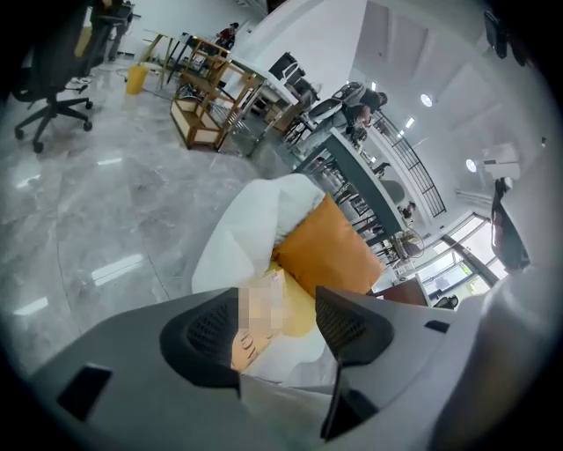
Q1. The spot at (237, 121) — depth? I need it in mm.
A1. About 948 millimetres

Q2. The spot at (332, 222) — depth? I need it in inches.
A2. About 21.6 inches

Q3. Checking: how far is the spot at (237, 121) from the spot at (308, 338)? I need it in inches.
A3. About 60.4 inches

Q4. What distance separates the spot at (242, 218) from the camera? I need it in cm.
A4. About 34.1 centimetres

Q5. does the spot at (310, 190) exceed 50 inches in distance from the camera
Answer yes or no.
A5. No

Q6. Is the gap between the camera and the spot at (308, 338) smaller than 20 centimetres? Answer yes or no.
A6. No

